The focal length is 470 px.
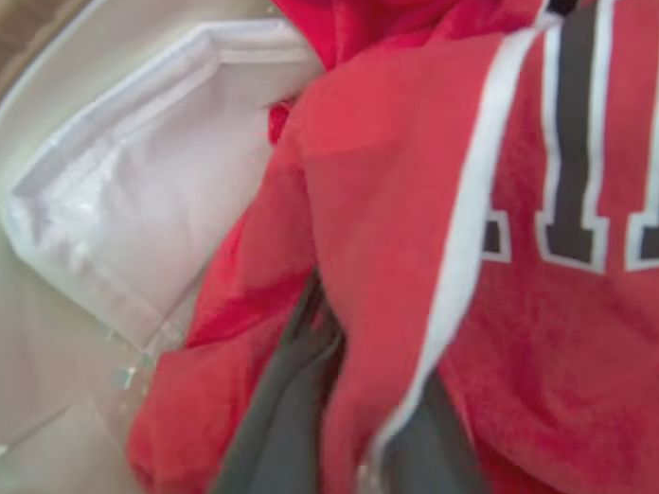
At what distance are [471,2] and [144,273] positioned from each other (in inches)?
3.66

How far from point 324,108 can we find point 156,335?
0.250ft

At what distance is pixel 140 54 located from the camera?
9.2 centimetres

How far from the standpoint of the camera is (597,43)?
70 mm

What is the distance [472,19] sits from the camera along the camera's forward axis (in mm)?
86

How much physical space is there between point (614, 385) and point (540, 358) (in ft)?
0.043

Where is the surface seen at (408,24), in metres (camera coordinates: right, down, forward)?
(0.016, -0.045, 0.091)

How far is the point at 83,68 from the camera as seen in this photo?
85 mm

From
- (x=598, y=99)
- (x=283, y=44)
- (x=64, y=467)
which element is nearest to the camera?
(x=598, y=99)

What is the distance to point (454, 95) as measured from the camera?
71 millimetres

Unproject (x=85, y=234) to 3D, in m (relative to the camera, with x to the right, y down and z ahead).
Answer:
(-0.051, -0.003, 0.097)

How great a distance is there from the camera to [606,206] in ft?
0.232

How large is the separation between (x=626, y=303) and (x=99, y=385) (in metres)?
0.109

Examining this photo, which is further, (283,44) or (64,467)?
(283,44)

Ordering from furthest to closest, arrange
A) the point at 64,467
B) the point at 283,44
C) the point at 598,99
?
the point at 283,44 > the point at 64,467 > the point at 598,99

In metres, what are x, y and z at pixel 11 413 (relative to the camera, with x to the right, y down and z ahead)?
(-0.059, 0.031, 0.085)

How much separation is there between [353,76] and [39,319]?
0.079 m

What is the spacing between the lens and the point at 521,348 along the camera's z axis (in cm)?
8.7

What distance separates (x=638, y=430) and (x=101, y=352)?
0.112m

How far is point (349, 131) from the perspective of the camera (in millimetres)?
83

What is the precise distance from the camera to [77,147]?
0.091 m

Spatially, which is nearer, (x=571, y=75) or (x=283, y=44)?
(x=571, y=75)

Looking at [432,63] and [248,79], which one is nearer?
[432,63]
